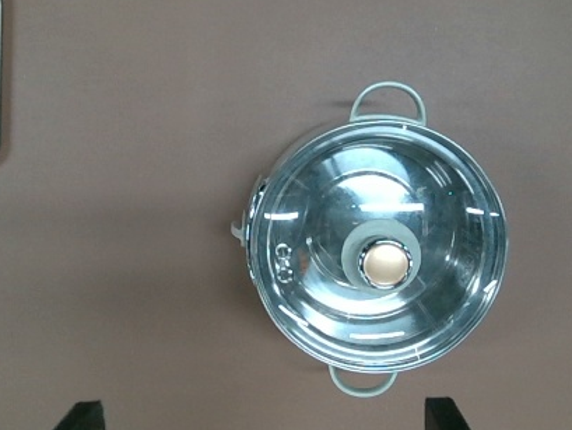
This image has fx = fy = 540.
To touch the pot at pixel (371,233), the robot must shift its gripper 0.075m right, 0.003m up and 0.317m forward.
